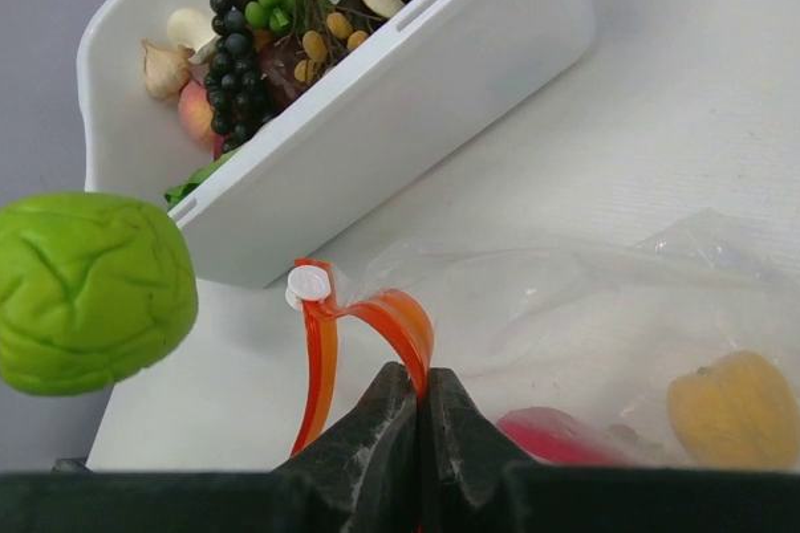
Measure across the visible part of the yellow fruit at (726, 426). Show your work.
Real size ≈ 6.1 cm
Edges: (685, 446), (793, 395)
Apparent size = √((793 - 685)² + (446 - 395)²) = 119 px
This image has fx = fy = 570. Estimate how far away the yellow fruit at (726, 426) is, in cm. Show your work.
Depth = focal length × real size / apparent size = 570 × 6.1 / 119 = 29.2 cm
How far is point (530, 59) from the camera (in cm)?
38.6
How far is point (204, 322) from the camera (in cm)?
57.5
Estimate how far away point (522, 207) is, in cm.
41.4
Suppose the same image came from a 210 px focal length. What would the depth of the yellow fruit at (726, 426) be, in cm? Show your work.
Depth = focal length × real size / apparent size = 210 × 6.1 / 119 = 10.8 cm
